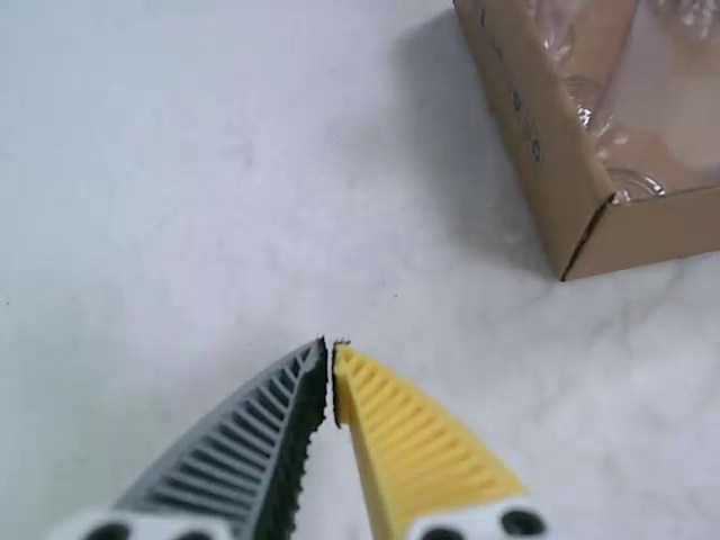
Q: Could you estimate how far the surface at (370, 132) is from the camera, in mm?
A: 237 millimeters
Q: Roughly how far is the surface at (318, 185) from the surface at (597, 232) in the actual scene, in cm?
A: 12.3 centimeters
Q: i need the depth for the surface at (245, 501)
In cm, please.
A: 8.2 centimeters
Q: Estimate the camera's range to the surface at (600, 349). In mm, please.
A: 173 millimeters
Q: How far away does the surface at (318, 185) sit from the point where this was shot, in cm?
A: 22.8 centimeters
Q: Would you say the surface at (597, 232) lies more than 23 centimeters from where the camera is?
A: no
